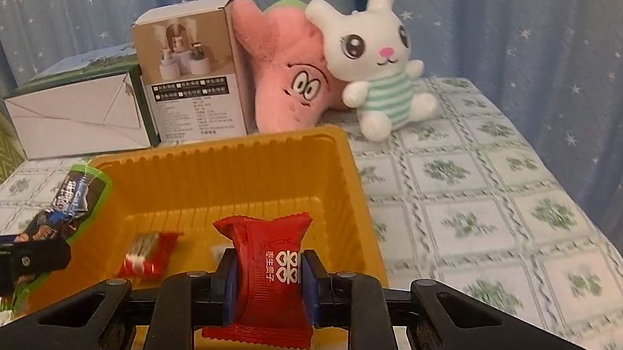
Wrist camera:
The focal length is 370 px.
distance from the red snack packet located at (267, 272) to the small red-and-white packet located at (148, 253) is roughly 20 centimeters
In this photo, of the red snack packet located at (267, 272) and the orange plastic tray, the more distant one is the orange plastic tray.
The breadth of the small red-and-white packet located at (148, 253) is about 4 centimeters.
